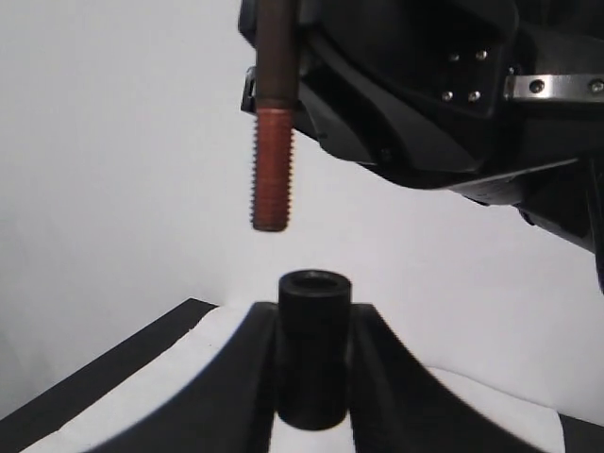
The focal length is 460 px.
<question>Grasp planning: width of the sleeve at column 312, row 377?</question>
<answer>Best guess: 1.5 centimetres.</answer>
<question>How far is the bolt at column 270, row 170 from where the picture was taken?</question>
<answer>That's 9.3 centimetres.</answer>
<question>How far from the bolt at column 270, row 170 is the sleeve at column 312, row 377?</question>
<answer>The distance is about 4.5 centimetres.</answer>
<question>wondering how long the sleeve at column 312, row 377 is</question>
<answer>3.4 centimetres.</answer>
